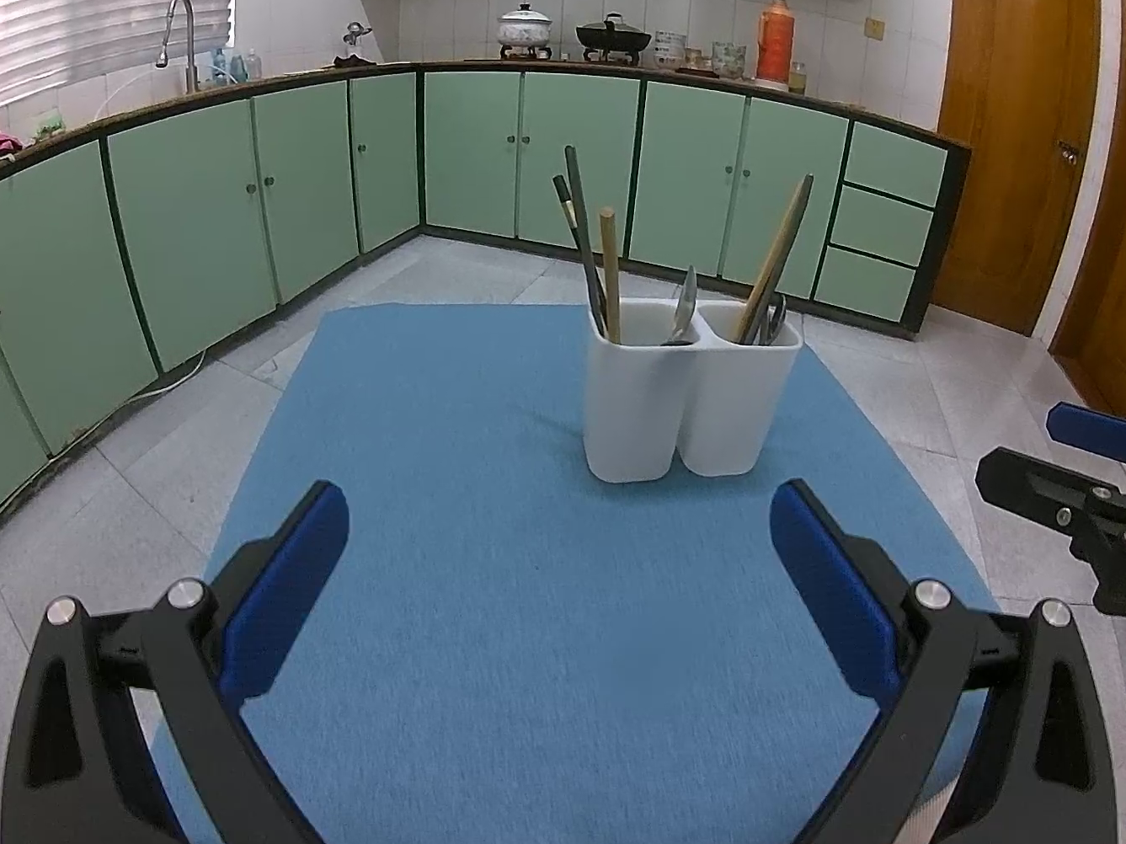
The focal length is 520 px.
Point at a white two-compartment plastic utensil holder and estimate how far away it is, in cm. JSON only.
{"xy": [639, 382], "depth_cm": 34.4}
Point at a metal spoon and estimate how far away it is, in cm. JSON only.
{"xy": [685, 307], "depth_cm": 36.0}
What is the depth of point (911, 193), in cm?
147.0
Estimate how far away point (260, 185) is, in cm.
135.1
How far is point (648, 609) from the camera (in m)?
0.296
